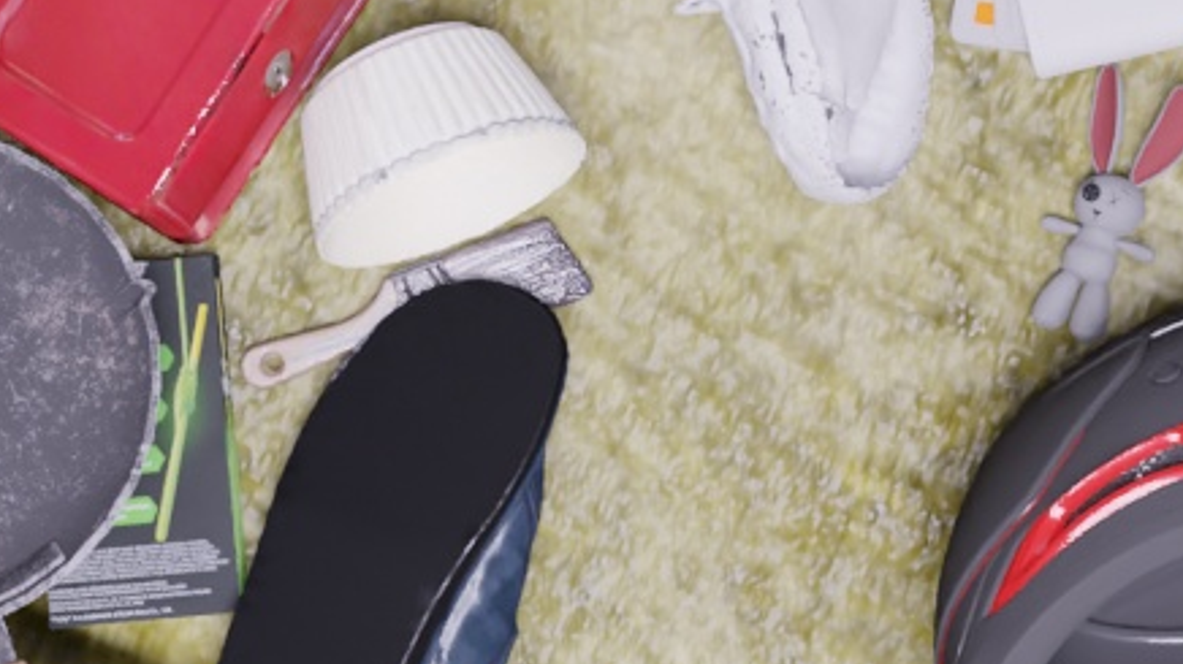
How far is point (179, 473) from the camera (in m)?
1.028
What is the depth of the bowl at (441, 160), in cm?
100.3
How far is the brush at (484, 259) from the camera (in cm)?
104.3
